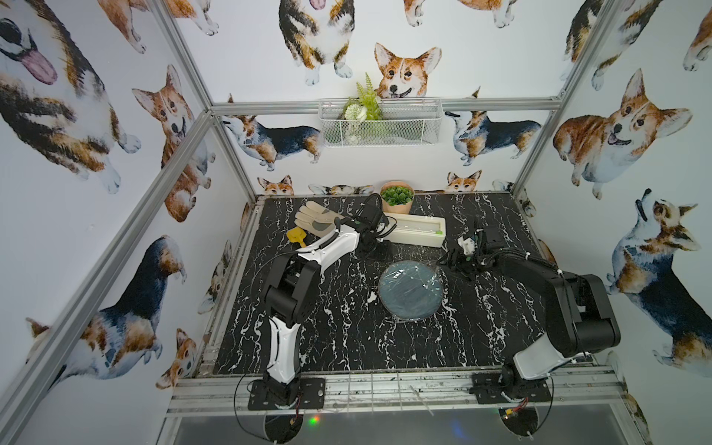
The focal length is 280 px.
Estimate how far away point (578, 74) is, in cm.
86.3
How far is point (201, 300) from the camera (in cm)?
90.8
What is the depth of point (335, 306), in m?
0.916
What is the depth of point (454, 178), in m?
1.233
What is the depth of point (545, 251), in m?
1.096
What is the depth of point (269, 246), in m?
1.072
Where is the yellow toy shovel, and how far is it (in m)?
(296, 234), 1.089 m
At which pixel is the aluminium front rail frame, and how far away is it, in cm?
(577, 390), 76.7 cm
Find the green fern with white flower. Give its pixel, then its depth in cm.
(365, 106), 83.4 cm
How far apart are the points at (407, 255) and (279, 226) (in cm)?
53.2
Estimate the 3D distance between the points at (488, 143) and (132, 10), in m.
1.132
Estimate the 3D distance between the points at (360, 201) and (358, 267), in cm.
33.7
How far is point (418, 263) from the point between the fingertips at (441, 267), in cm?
8.4
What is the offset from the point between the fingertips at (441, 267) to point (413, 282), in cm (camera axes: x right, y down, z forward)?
-9.1, 5.2, 1.8
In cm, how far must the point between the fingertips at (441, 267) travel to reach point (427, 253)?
11.8
